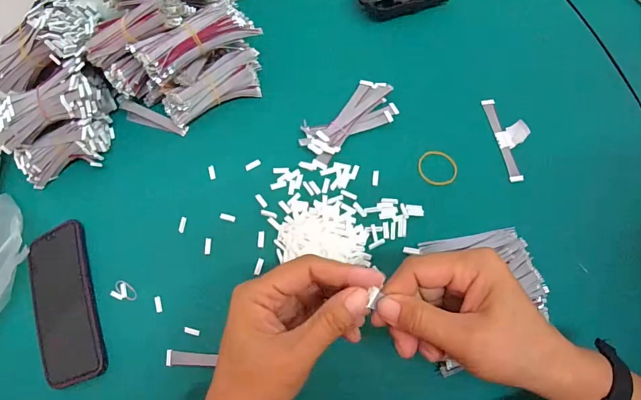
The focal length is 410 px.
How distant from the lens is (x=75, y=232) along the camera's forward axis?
36.2 centimetres

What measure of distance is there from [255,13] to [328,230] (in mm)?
303

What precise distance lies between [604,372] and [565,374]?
0.034 m

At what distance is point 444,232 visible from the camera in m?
0.333

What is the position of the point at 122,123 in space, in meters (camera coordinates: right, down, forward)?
(-0.218, -0.093, 0.420)

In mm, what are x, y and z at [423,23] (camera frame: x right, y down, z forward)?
(114, -200, 421)

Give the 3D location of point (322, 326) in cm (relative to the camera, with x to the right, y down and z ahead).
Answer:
(0.1, 6.9, 21.9)

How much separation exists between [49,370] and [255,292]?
0.260m

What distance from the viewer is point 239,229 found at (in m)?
0.350

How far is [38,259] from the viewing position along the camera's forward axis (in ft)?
1.165

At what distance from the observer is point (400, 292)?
0.758ft

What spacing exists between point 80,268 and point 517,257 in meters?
0.391

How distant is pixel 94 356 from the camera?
1.014ft

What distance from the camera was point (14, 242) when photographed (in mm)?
297

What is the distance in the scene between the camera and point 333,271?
23.2 cm

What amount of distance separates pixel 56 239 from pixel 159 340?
165 millimetres

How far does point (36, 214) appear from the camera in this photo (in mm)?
384

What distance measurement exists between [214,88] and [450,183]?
236 millimetres
